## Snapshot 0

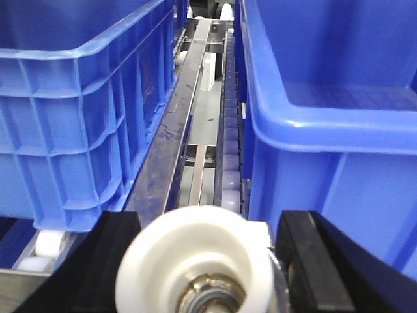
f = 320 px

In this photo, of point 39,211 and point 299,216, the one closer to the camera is point 299,216.
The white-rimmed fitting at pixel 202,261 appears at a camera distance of 92 millimetres.
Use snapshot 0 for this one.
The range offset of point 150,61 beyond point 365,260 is 337 millimetres.
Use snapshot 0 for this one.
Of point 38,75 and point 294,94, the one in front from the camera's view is point 38,75.
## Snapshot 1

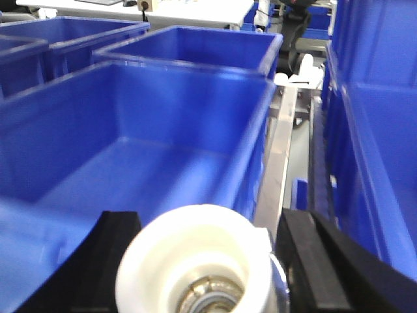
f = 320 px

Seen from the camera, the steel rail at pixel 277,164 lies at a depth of 589 millimetres.
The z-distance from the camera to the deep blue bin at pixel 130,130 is 653 millimetres.
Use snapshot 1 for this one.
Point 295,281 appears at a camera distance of 85 millimetres.
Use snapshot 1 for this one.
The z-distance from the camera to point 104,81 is 582 millimetres.
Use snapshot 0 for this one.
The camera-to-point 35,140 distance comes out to 245 millimetres.
